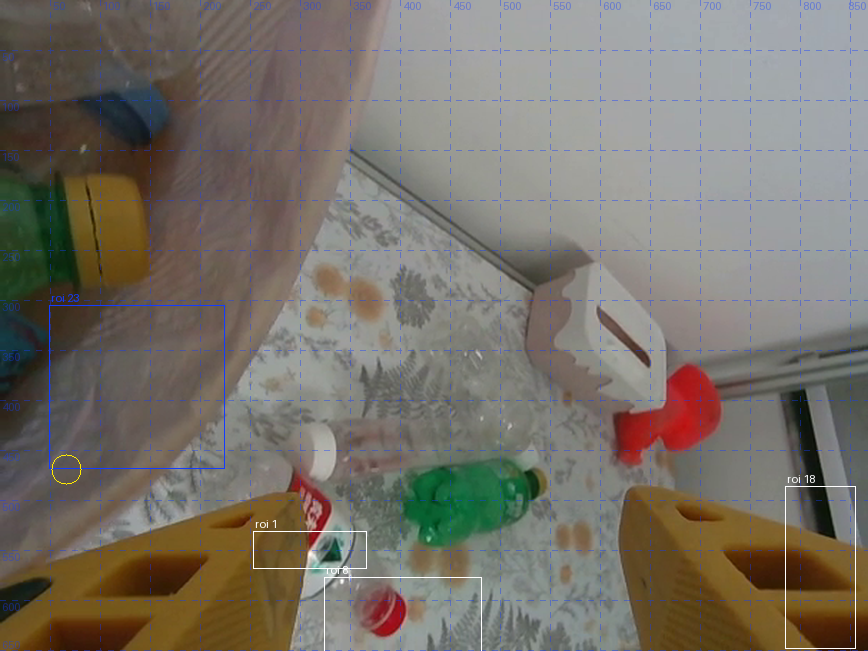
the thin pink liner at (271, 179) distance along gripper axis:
4.9 cm
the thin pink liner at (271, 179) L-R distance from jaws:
left: 4.0 cm
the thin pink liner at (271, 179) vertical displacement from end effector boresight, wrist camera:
up: 4.5 cm
